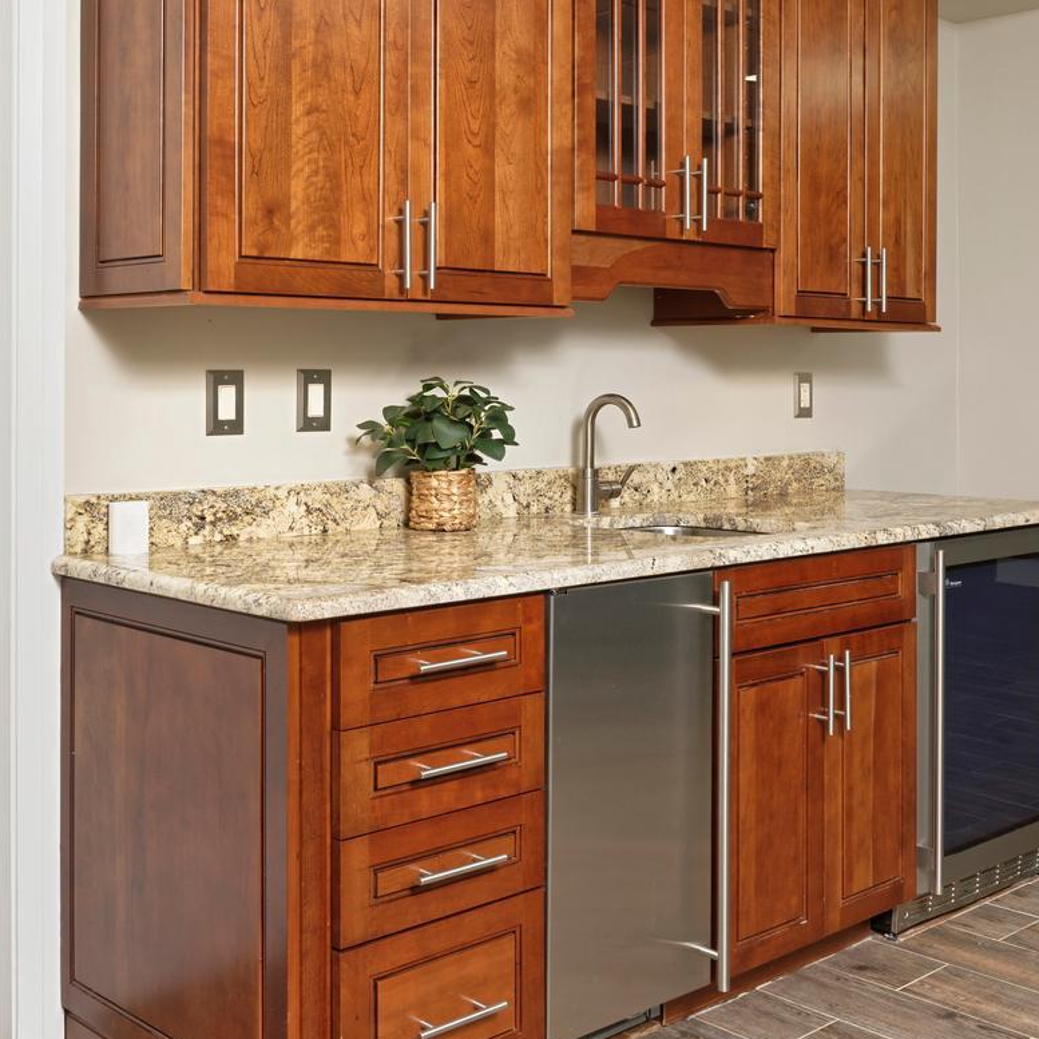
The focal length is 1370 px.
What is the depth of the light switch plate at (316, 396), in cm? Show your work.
Edge pixels: (313, 368), (313, 432)
Actual size ~ 13.4 cm
Size in the image = 432 - 368 = 64 px
Distance = focal length * actual size / size in the image = 1370 * 13.4 / 64 = 286.8 cm
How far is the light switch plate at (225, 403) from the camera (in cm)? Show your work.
Edge pixels: (225, 370), (225, 436)
Actual size ~ 13.4 cm
Size in the image = 436 - 370 = 66 px
Distance = focal length * actual size / size in the image = 1370 * 13.4 / 66 = 278.2 cm
